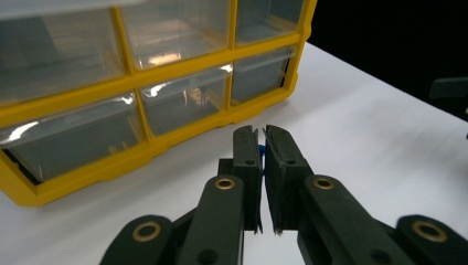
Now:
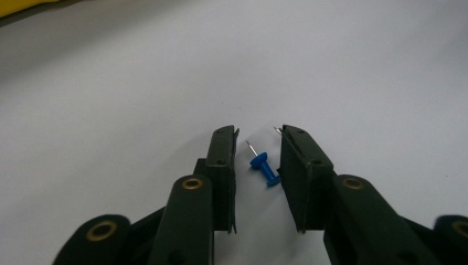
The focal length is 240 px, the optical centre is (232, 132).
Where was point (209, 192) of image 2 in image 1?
on the gripper
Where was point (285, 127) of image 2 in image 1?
on the gripper
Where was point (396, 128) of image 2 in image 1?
[374, 194]
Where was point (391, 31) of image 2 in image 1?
[370, 151]
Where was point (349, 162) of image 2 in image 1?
hidden
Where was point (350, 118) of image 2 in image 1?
[355, 188]
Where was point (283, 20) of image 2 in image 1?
[321, 142]
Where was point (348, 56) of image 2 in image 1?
[352, 162]
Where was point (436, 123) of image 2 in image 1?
[390, 193]
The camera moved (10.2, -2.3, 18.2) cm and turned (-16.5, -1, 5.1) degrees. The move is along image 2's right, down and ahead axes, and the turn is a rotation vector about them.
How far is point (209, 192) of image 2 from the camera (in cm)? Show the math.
Match in image 1: it moves with the camera, so can't triangulate
Estimated depth ≈ 6.5 cm
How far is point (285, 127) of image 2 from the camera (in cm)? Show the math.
Match in image 1: it moves with the camera, so can't triangulate
Estimated depth ≈ 9.3 cm
